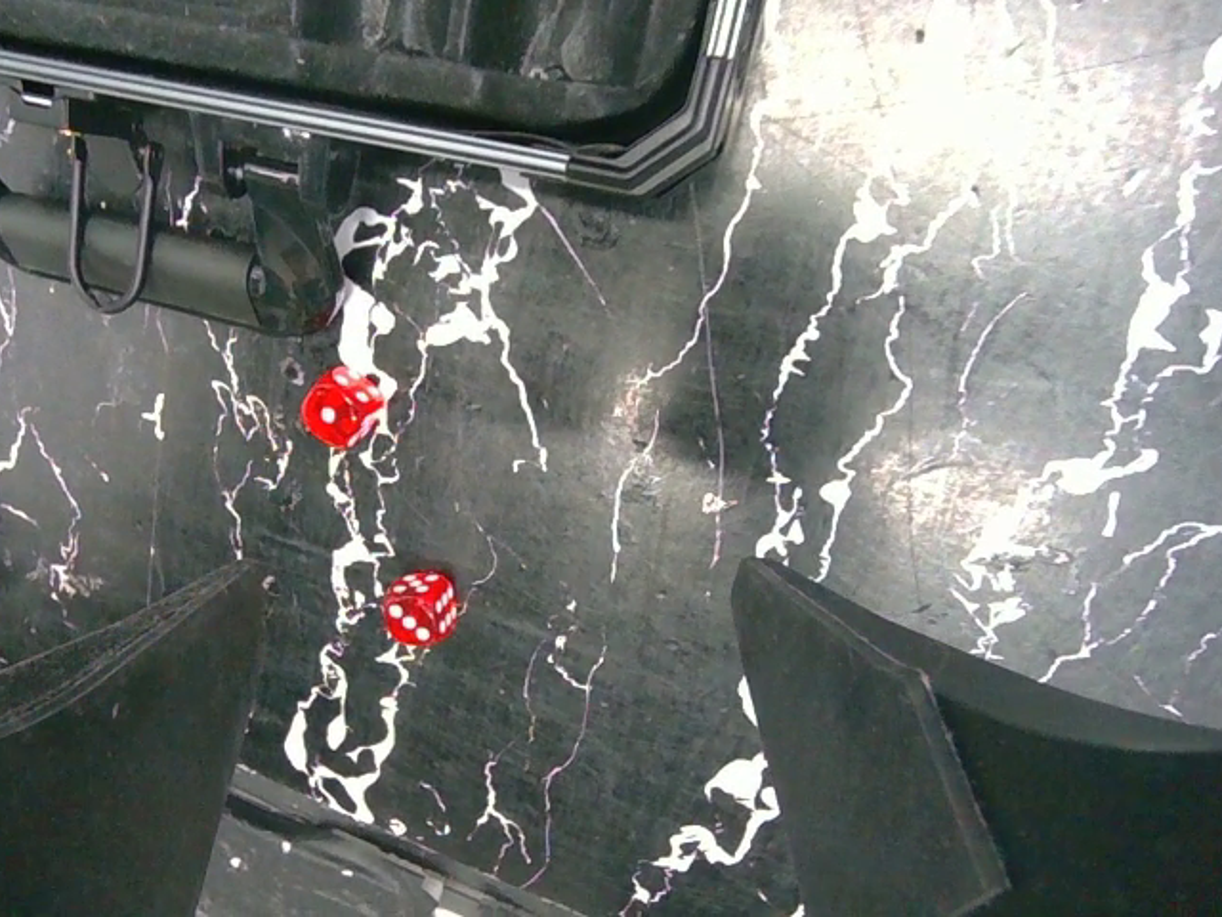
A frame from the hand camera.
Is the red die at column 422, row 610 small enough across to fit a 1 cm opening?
Nope.
